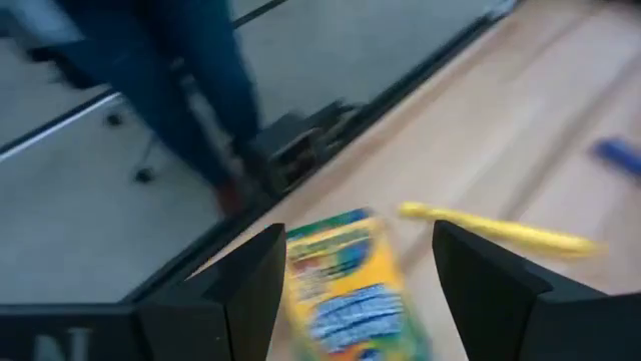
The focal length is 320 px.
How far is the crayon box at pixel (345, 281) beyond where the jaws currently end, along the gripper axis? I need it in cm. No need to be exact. 7
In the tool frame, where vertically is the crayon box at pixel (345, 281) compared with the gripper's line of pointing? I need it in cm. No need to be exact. 7 down
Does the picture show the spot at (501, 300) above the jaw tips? no
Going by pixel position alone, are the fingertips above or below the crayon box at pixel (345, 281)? above
